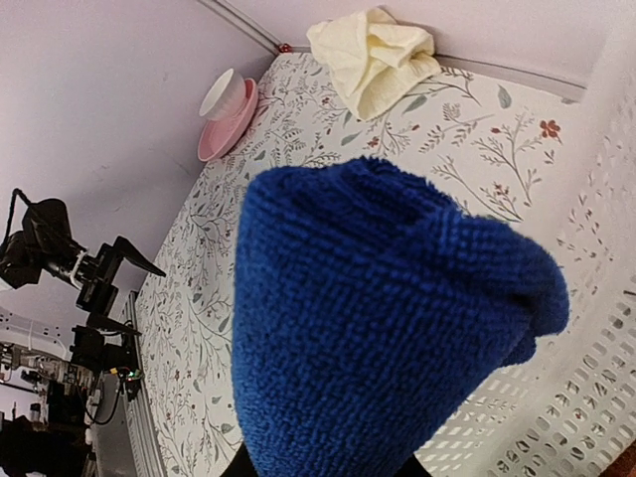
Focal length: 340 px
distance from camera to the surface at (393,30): 31.6 cm.
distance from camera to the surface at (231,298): 44.9 cm.
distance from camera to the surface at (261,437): 6.2 cm.
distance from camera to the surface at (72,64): 50.9 cm.
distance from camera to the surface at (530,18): 19.2 cm.
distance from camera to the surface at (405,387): 5.6 cm.
